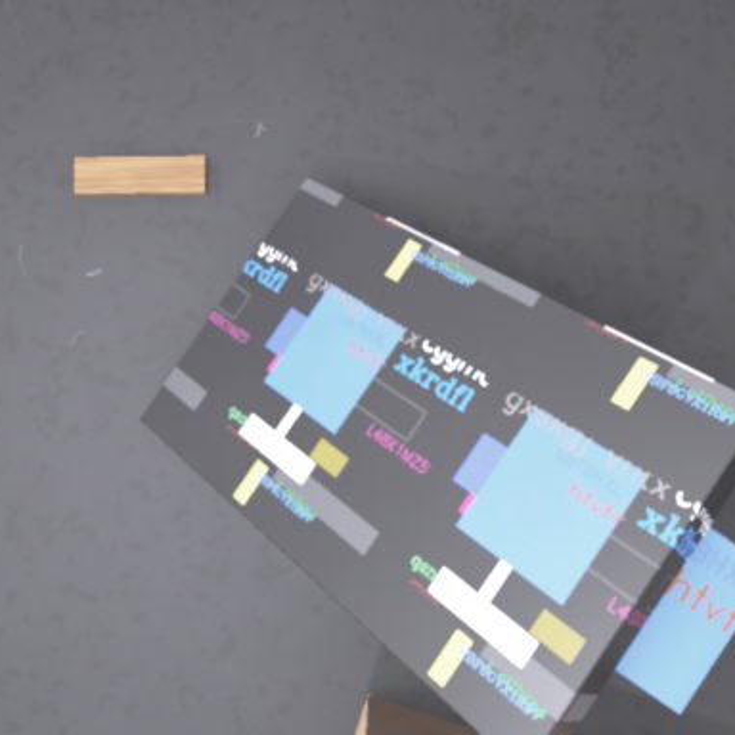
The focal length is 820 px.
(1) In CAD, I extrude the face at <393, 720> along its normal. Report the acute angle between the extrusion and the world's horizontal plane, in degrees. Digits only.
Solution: 0
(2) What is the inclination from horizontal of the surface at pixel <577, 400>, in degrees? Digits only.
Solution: 33
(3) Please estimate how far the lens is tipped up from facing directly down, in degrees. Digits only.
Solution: 3
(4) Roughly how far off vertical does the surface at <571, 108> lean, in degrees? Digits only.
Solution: 90
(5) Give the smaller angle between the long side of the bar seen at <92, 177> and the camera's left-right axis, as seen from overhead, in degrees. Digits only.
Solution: 1
